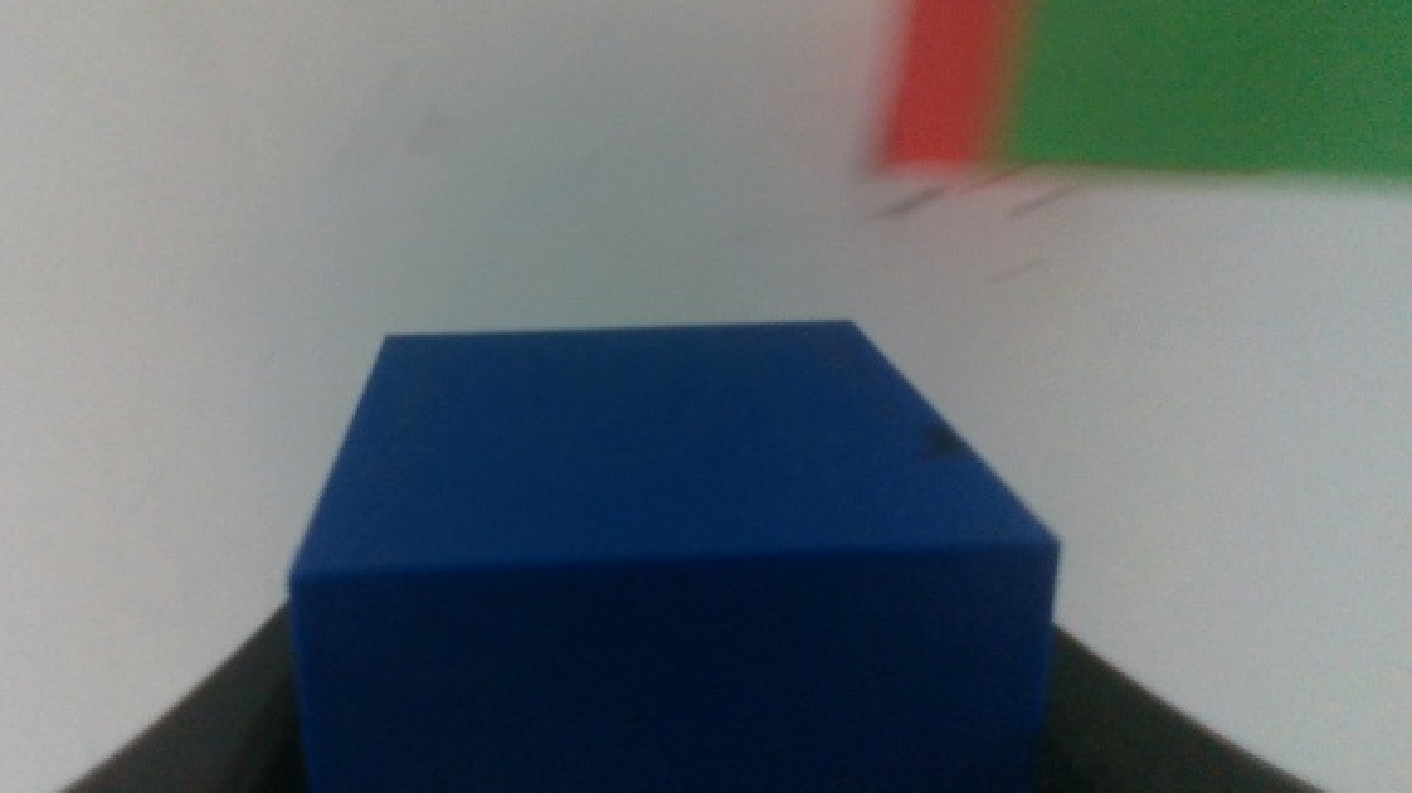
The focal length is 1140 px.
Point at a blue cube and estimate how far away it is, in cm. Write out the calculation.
Location: (675, 567)
Edges: (298, 557), (1055, 557)
Apparent size = 1055 - 298 = 757 px
Actual size ≈ 6.5 cm
Depth = focal length × actual size / apparent size = 1140 × 6.5 / 757 = 9.8 cm
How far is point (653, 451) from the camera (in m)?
0.12
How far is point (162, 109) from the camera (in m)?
0.23
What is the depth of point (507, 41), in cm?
23.7
